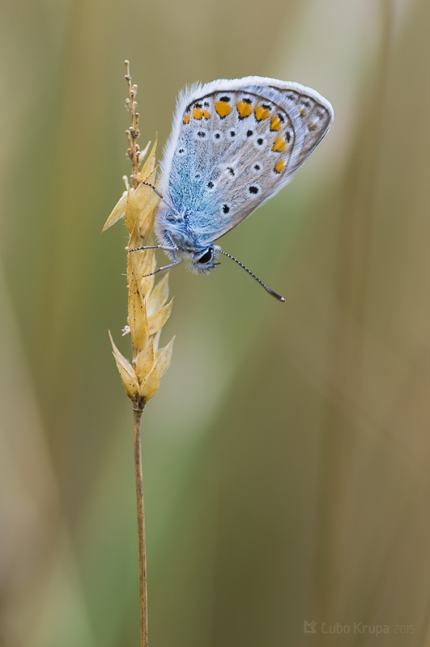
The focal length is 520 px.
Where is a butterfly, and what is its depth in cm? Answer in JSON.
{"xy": [231, 160], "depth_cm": 4.5}
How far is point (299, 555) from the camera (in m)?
0.050
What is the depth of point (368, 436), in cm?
5.2
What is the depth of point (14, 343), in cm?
4.5
